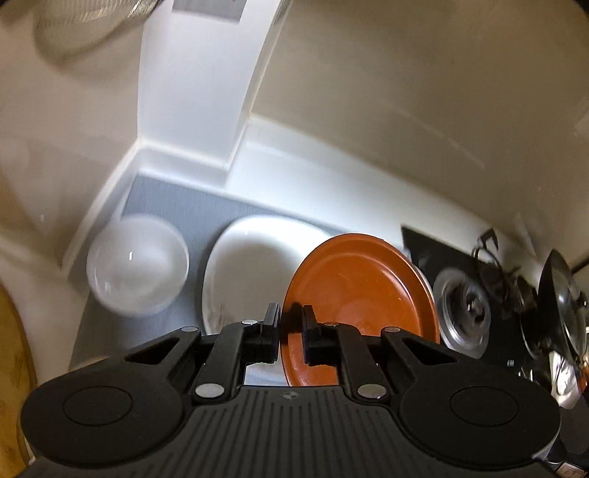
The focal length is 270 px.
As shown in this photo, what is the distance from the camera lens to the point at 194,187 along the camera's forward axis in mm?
390

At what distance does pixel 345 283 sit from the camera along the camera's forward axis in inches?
7.11

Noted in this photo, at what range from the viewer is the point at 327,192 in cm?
51.0

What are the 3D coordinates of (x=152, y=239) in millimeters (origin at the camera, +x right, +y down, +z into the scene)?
(-175, -9, 314)

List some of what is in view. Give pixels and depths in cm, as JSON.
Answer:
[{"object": "white rounded-square plates", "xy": [246, 265], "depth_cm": 34.7}, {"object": "grey ribbed mat", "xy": [172, 202], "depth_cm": 36.5}]

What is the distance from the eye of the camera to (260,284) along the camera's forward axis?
34.9cm

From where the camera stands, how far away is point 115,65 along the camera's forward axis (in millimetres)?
164

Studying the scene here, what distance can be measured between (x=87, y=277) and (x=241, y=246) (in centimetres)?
19.7

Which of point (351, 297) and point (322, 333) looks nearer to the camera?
point (322, 333)

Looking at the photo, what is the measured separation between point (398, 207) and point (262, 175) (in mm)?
310

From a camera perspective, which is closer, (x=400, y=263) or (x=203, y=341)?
(x=203, y=341)

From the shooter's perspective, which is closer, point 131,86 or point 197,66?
point 131,86

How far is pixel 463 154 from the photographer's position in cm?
47.5

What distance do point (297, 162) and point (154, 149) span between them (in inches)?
10.85

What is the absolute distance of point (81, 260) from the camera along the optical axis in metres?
0.241

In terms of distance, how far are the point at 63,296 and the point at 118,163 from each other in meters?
0.180

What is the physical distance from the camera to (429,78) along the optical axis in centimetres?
35.8

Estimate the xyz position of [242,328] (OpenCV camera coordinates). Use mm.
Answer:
(-19, 31, 98)
